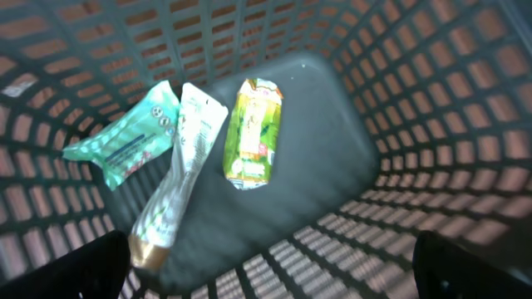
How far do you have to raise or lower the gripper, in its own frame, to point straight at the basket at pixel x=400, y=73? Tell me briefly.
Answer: About 16 mm up.
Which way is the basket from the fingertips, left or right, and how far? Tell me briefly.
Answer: Best guess: 152 mm to the right.
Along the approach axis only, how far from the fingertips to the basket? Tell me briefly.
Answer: 242 mm along the approach axis.
